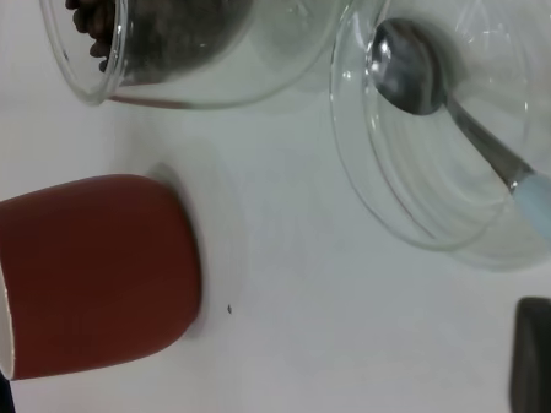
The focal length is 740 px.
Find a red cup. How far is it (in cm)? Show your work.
Location: (90, 262)
Edges: (70, 182), (107, 365)
Apparent size = sqrt((107 - 70)^2 + (365 - 182)^2) = 187 px
Actual size: about 8.9 cm
Distance = focal length * actual size / apparent size = 740 * 8.9 / 187 = 35.2 cm
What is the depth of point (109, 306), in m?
0.336
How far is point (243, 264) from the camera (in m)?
0.329
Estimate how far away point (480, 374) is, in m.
0.214
